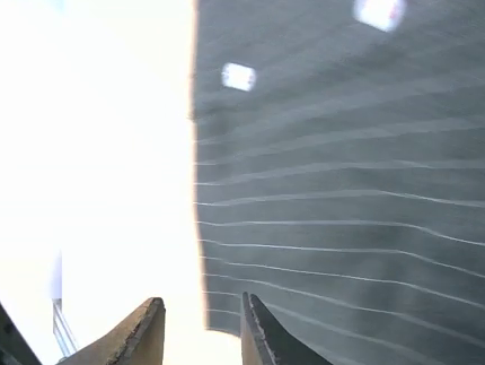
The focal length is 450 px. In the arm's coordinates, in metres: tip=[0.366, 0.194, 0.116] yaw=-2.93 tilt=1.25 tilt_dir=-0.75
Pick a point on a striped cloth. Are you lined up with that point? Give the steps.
Striped cloth: at (387, 188)
Spot straight below the gripper: (377, 292)
Offset right in the image ≈ 0.007 m
Offset up in the image ≈ 0.045 m
Image right, in the arm's axes = (cos(yaw), sin(yaw)) = (cos(-2.93), sin(-2.93)) = (-0.978, -0.210)
Image up, in the arm's axes = (-sin(yaw), cos(yaw)) = (0.210, -0.978)
Move = offset right × image right + offset up × image up = 0.007 × (-0.978, -0.210) + 0.045 × (0.210, -0.978) = (0.003, -0.045) m
New position = tip + move = (0.366, 0.194) + (0.003, -0.045) = (0.369, 0.149) m
Length of the move = √(0.003² + (-0.045)²) = 0.045 m
Lined up (within 0.02 m)? 0.045 ≥ 0.02, so no
